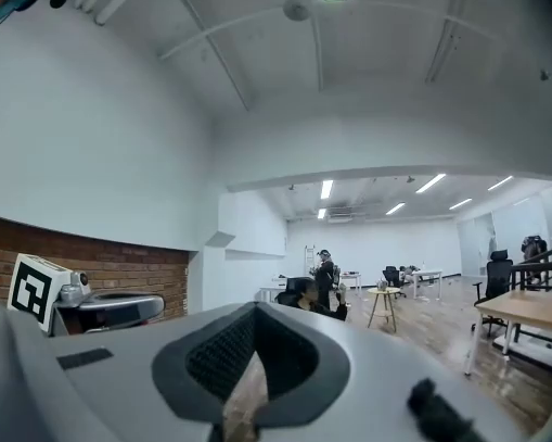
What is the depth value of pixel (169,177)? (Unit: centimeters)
117.0 cm
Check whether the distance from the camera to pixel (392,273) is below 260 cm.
No
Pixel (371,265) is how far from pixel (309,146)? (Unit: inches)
210.7 in
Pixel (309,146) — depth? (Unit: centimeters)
161.3 cm
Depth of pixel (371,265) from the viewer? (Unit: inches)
211.4 in
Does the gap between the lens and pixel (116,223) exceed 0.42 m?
Yes
